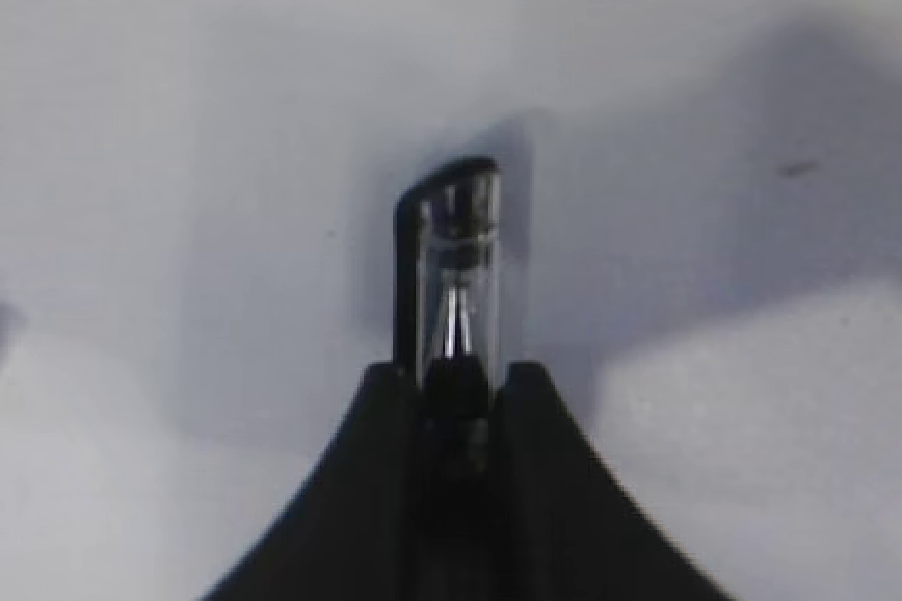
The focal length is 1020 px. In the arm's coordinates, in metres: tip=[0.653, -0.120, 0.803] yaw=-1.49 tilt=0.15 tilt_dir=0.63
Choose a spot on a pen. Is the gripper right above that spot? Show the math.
Pen: at (460, 283)
Going straight down, the gripper lands at: (451, 370)
Error right in the image: about 0.001 m
Error up in the image: about 0.014 m
Image right, in the arm's axes = (cos(yaw), sin(yaw)) = (cos(-1.49), sin(-1.49)) = (0.081, -0.997)
Image up, in the arm's axes = (-sin(yaw), cos(yaw)) = (0.997, 0.081)
Move = error right * image right + error up * image up = 0.001 * (0.081, -0.997) + 0.014 * (0.997, 0.081) = (0.014, 0.000) m
New position = tip + move = (0.653, -0.120) + (0.014, 0.000) = (0.667, -0.120) m
Length of the move = sqrt(0.014^2 + 0.000^2) = 0.014 m
Lined up (within 0.02 m)? 0.014 < 0.02, so yes
